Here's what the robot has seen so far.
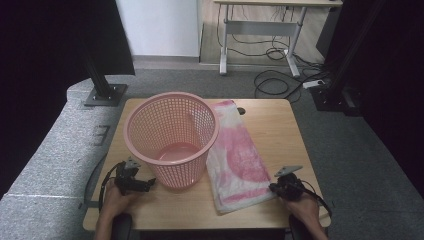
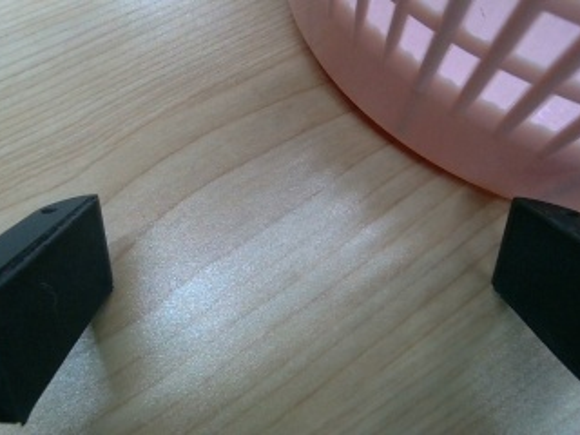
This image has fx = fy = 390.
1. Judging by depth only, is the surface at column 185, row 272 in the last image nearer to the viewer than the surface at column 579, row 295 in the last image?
no
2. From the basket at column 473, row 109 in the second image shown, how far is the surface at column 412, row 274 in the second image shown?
approx. 0.043 meters
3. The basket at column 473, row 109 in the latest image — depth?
approx. 0.089 meters
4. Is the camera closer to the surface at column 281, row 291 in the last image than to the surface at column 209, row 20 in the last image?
yes
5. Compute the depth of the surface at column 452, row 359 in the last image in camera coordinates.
approx. 0.098 meters
